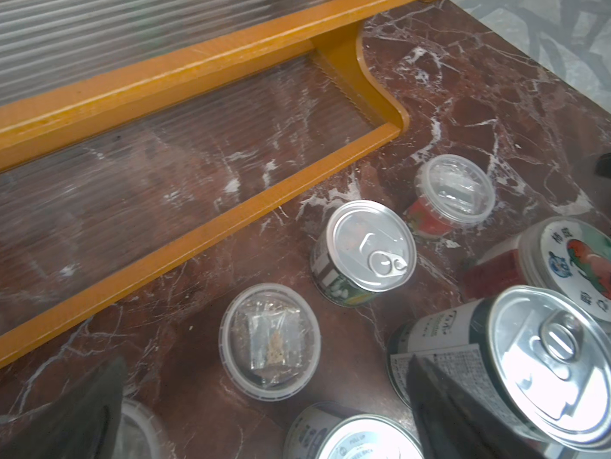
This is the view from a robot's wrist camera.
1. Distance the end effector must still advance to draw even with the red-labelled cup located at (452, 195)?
187mm
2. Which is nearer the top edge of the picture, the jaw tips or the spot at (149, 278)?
the spot at (149, 278)
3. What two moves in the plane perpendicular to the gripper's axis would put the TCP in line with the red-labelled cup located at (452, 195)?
179mm right; 24mm down
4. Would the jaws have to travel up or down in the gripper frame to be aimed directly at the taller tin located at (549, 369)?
down
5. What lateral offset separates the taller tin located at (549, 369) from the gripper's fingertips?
154mm right
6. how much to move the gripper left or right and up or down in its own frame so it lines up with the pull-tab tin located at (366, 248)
86mm right; 48mm down
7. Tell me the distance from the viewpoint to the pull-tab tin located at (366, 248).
241mm
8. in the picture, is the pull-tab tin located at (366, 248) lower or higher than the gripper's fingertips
higher
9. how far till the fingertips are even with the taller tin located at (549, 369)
40mm
